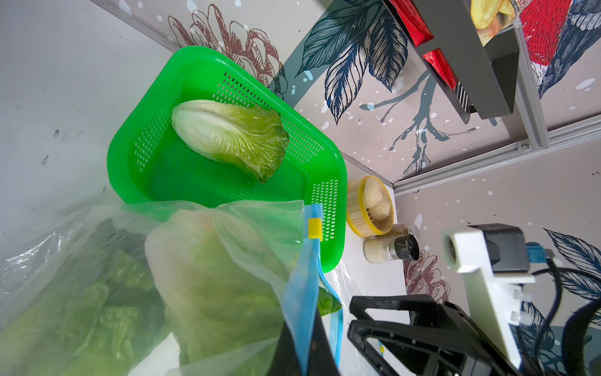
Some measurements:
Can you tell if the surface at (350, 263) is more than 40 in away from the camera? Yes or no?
No
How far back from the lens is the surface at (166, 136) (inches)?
13.2
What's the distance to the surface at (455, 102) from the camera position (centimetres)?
34.1
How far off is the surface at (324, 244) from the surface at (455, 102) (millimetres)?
321
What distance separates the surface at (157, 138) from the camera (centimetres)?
31.2
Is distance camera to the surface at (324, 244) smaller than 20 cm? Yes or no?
No
